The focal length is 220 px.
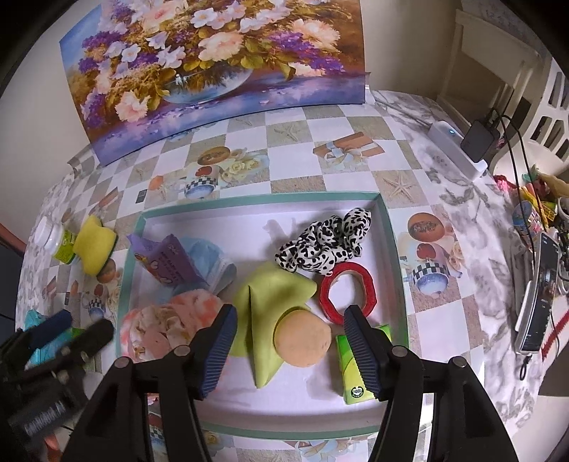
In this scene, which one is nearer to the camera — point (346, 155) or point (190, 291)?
point (190, 291)

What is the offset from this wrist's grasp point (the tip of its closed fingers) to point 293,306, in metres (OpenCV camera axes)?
(0.003, 0.010, 0.048)

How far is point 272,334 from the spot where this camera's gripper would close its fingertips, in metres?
0.053

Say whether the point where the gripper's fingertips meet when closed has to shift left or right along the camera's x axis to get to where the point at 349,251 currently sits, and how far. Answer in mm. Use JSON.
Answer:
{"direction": "right", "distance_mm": 52}

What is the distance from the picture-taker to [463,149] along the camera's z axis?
0.763 ft

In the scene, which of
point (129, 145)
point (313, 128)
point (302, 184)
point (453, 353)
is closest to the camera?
point (453, 353)

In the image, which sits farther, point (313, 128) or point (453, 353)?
point (313, 128)

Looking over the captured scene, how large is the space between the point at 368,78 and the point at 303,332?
1.613 ft

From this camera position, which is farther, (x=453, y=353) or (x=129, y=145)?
(x=129, y=145)

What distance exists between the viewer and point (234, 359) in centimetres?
18.7

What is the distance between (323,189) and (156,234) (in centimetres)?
22.2

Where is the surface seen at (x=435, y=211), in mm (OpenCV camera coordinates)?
(187, -49, 229)

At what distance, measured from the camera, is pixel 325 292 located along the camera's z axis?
0.623 feet

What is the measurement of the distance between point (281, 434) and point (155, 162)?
0.428 meters

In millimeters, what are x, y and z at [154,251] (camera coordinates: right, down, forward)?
(-116, 1, 165)

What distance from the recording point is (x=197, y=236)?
240mm

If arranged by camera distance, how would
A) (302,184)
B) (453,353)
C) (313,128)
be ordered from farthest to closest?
(313,128) > (302,184) > (453,353)

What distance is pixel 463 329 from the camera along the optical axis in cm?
17.2

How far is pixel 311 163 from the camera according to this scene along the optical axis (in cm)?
27.1

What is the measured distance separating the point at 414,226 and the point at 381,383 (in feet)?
0.697

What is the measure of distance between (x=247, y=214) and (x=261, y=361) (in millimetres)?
157

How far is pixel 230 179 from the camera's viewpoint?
0.274 m

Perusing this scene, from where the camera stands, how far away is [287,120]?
313 millimetres

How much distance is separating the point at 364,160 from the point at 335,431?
0.317m

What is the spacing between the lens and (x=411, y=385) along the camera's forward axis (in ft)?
0.176

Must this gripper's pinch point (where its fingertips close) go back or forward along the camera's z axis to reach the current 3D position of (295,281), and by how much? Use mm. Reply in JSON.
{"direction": "forward", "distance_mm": 52}

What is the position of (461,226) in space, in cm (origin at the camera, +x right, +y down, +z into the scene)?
(22.6, -3.2, 21.8)
